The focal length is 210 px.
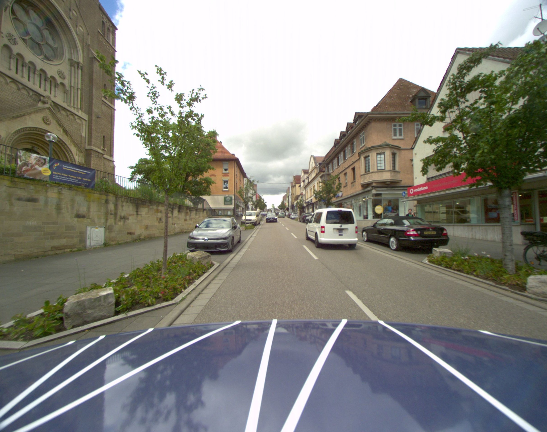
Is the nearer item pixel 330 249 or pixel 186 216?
pixel 330 249

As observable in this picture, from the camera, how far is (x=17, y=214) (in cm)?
650

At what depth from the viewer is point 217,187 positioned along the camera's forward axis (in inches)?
1457

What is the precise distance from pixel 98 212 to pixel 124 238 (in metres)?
1.84

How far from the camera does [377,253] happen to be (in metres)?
8.73

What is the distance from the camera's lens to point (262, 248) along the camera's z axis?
10.3 meters

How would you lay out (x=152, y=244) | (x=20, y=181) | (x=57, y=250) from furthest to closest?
(x=152, y=244)
(x=57, y=250)
(x=20, y=181)

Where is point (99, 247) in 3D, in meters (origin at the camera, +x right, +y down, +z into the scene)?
(-7.61, 1.35, 9.08)

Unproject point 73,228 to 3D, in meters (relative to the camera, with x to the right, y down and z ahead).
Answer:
(-7.79, 0.48, 8.09)

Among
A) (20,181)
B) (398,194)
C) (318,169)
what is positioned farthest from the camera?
(318,169)

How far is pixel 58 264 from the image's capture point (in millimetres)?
6702

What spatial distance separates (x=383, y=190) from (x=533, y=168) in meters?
14.9

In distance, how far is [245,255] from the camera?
28.6 ft

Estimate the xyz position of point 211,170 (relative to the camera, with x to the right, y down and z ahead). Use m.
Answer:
(-8.93, -6.59, 29.75)

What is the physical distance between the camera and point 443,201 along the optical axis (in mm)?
12849

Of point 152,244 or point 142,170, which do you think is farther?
point 142,170

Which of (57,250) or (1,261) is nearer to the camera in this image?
(1,261)

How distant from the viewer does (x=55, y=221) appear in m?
7.51

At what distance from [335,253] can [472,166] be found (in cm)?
514

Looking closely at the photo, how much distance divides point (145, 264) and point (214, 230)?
9.64 ft

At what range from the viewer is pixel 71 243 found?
7.99 meters

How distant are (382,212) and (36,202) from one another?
69.7 feet

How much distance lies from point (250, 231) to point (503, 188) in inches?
635
